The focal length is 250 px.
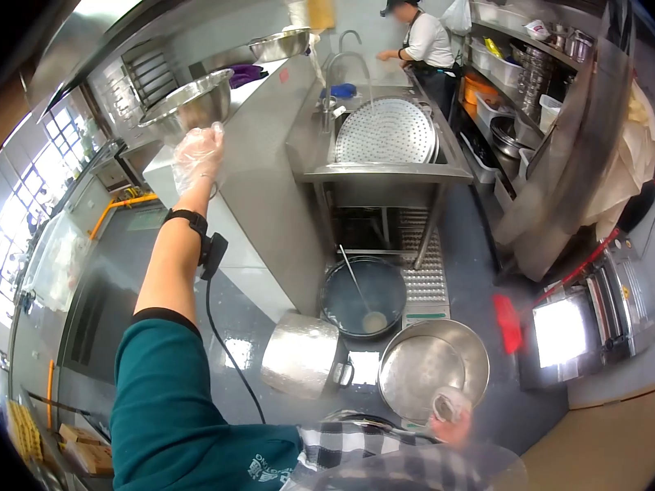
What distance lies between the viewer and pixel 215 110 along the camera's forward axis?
43.8 centimetres

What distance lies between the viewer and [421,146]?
97.2cm

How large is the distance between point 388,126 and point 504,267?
1020 mm

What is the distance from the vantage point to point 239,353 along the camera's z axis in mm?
1286

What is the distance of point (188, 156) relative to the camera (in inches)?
14.60

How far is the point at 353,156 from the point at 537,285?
119.1cm

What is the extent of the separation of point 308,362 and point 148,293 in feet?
2.407

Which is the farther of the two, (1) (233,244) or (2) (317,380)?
(1) (233,244)

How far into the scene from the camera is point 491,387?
48.12 inches

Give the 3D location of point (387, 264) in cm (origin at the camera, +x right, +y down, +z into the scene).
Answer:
(36.1, 11.2, 148.0)

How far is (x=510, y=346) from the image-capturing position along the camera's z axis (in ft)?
3.631

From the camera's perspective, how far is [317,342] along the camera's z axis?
0.866 metres

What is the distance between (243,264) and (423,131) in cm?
96.4

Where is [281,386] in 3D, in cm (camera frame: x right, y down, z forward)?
(-17.4, 50.6, 79.3)

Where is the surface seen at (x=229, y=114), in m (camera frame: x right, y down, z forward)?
(-0.226, -0.297, 0.484)

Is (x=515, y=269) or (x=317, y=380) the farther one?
(x=515, y=269)

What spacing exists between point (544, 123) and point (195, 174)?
1.228 meters

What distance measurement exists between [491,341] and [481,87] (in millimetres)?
2103

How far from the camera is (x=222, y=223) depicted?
972 mm

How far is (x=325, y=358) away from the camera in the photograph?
2.767ft
